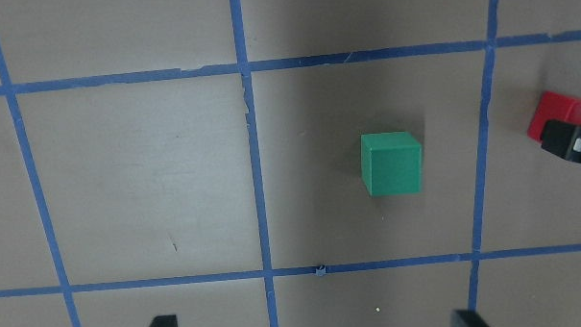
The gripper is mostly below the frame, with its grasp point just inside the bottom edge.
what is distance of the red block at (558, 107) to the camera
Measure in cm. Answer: 42.5 centimeters
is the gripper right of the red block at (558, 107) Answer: no
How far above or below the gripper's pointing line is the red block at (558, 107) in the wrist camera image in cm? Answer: 8.0 centimeters up
